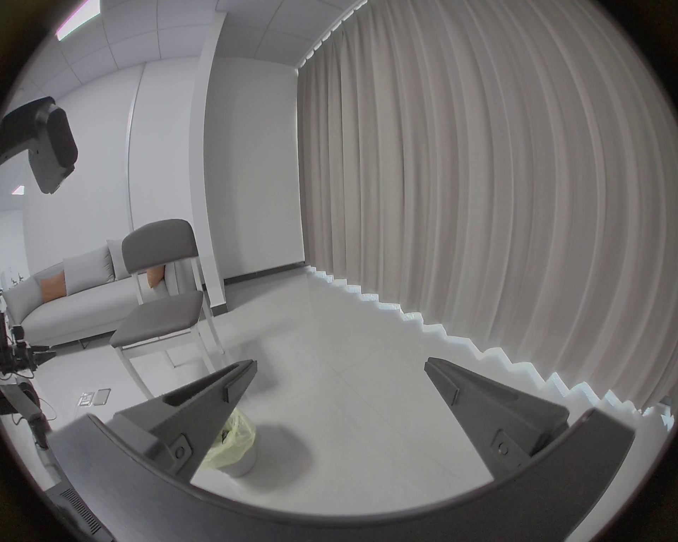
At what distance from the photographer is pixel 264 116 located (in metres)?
1.743

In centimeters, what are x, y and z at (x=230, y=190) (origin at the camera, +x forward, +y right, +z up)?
(179.5, -123.3, 91.7)

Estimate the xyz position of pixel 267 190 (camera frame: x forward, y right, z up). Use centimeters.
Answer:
(204.0, -87.0, 99.3)

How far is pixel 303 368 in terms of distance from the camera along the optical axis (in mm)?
872

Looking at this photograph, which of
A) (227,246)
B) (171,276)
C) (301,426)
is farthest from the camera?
(227,246)

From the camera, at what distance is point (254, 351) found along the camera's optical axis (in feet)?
3.235

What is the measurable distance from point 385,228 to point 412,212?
10.00 inches

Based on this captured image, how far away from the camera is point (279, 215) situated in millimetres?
2203

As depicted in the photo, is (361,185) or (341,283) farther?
(341,283)

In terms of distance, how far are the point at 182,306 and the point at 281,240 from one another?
1777mm

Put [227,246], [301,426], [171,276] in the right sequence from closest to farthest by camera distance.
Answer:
1. [301,426]
2. [171,276]
3. [227,246]

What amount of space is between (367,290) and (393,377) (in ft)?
2.895

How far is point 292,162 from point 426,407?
105.26 inches

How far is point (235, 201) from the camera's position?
1.853 meters

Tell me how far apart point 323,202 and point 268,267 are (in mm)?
1098

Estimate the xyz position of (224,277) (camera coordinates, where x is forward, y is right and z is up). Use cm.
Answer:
(198.4, -137.5, -7.1)

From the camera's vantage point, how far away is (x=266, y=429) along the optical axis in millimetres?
541

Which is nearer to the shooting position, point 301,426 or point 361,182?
point 301,426

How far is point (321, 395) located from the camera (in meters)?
0.712

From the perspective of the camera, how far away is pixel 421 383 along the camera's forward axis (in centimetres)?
73.1

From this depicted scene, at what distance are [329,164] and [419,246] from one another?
46.73 inches

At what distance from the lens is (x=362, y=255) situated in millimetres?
1542

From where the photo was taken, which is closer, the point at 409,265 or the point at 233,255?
the point at 409,265
